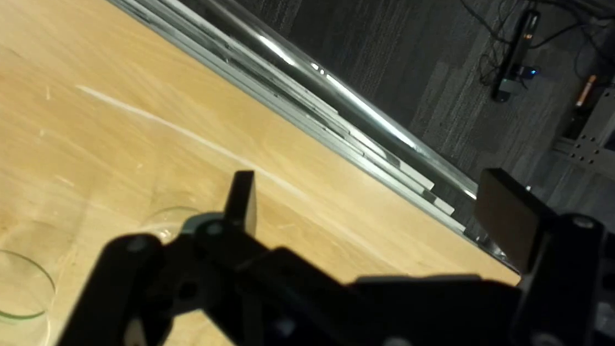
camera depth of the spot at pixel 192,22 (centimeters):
36
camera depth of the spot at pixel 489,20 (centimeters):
147
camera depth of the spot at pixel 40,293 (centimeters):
37
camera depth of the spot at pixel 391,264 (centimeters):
43
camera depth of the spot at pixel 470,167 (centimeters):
164
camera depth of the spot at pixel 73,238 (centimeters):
35
